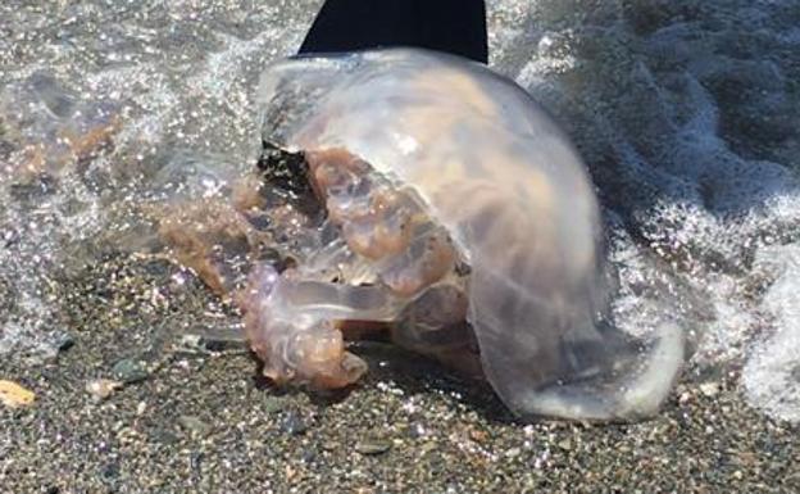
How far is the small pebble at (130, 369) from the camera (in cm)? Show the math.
Edge pixels: (111, 371), (149, 371)
True size ≈ 6.9 cm
Apparent size = 149 - 111 = 38 px
Focal length ≈ 1430 px
Depth = focal length × true size / apparent size = 1430 × 6.9 / 38 = 259.7 cm
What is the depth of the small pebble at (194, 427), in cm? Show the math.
Edge pixels: (180, 416), (208, 434)
True size ≈ 5.8 cm
Apparent size = √((208 - 180)² + (434 - 416)²) = 33 px
Depth = focal length × true size / apparent size = 1430 × 5.8 / 33 = 251.3 cm
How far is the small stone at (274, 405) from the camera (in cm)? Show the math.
Edge pixels: (262, 404), (284, 404)
True size ≈ 3.9 cm
Apparent size = 284 - 262 = 22 px
Depth = focal length × true size / apparent size = 1430 × 3.9 / 22 = 253.5 cm
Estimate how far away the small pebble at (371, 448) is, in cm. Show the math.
Edge pixels: (355, 447), (391, 447)
True size ≈ 6.2 cm
Apparent size = 391 - 355 = 36 px
Depth = focal length × true size / apparent size = 1430 × 6.2 / 36 = 246.3 cm
